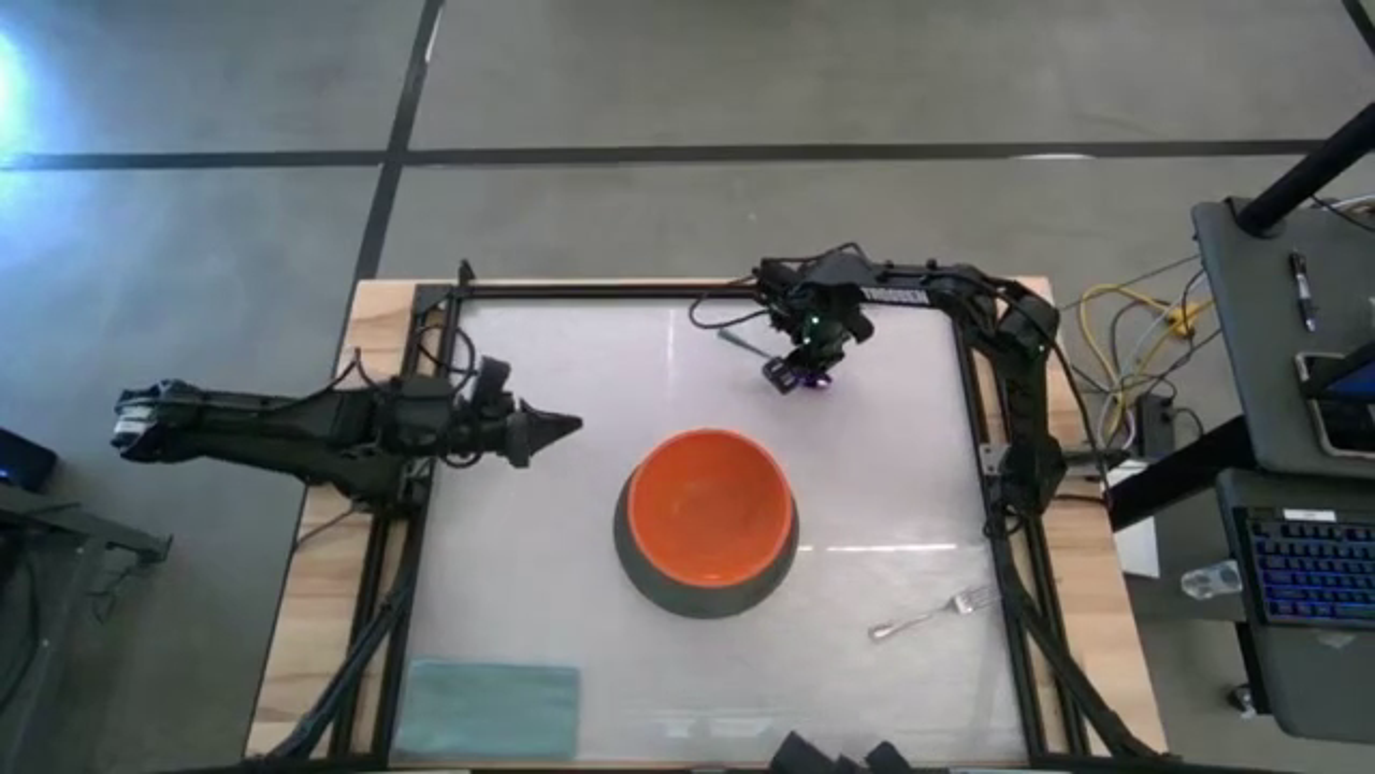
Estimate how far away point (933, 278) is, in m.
0.779
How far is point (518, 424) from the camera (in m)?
0.724
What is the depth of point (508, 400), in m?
0.894
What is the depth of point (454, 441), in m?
0.766
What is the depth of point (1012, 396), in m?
0.819
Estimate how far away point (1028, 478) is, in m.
0.903
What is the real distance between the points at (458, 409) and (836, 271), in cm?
49.2
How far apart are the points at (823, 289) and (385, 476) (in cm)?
62.5
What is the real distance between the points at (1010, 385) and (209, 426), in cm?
89.9
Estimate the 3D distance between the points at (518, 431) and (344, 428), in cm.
18.6
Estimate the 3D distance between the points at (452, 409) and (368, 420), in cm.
8.7
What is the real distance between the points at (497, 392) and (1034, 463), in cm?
68.1
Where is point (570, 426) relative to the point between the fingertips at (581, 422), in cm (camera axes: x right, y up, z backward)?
-1.1, -0.5, 1.3
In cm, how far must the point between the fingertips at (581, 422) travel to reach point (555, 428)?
3.7
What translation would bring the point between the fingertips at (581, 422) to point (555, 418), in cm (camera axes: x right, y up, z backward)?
-2.7, 0.7, 2.7
